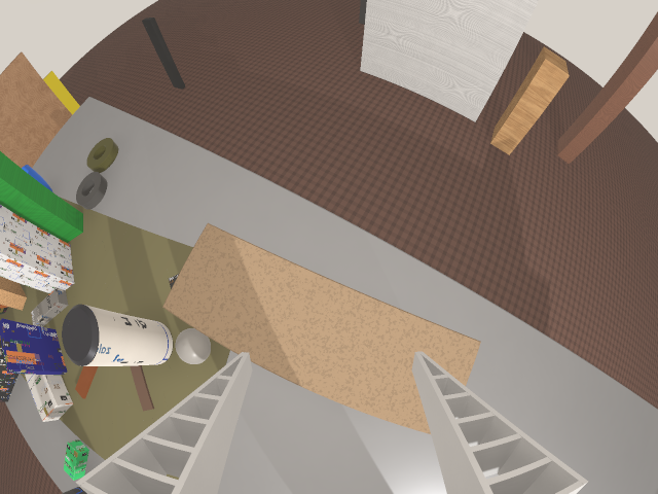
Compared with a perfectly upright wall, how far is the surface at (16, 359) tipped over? 0 degrees
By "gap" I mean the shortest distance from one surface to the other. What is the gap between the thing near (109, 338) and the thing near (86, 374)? 89 mm
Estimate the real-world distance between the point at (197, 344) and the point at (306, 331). 162 mm
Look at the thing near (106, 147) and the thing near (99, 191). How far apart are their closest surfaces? 11 mm
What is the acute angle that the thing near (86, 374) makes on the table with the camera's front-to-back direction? 29 degrees
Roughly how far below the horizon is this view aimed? 71 degrees
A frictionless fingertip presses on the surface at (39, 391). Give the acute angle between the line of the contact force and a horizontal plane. 90 degrees
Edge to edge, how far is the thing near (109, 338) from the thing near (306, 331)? 76 mm
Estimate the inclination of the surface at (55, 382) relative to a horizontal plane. 90 degrees
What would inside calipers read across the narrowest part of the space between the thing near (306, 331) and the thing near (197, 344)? 26 mm
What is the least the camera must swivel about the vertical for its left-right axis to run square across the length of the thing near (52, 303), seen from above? 58 degrees
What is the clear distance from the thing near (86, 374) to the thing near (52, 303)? 94 mm
